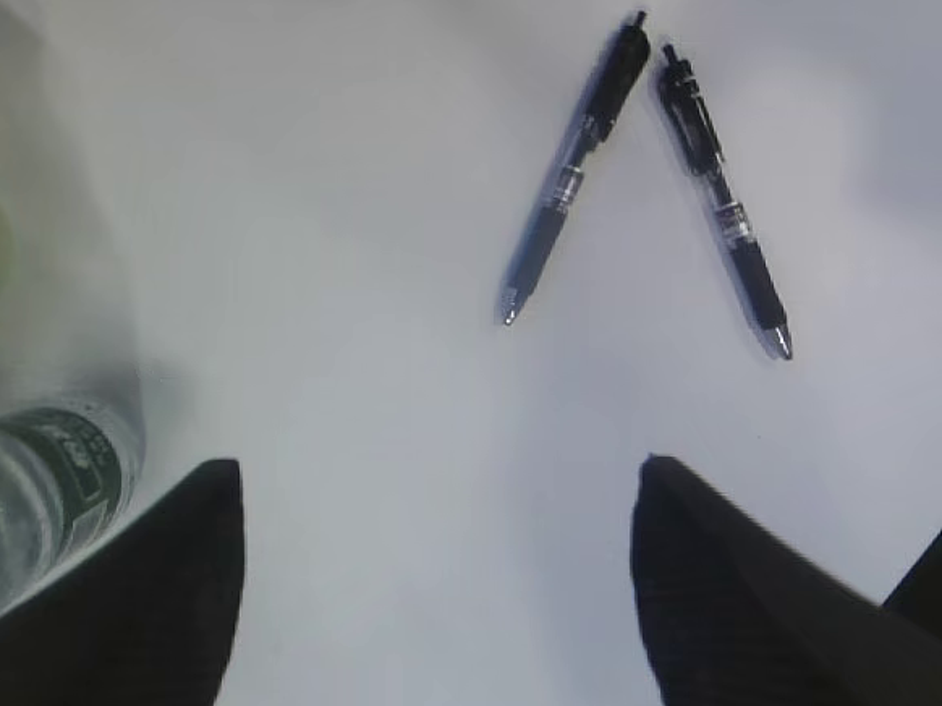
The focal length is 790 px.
[request] Is the robot's tool lined up with the bottle at pixel (12, 493), allowing 2 inches of error? Return a boolean.
[reply] False
[request] Determine the displacement, expressed in the gripper frame, that brings the fingertips to the black pen at pixel (677, 88).
[reply] Right: 4.1 inches, up: 1.4 inches, forward: 10.0 inches.
[request] Tell me how far into the scene the bottle at pixel (12, 493) sits, measured from the camera.
[reply] 9.4 inches.
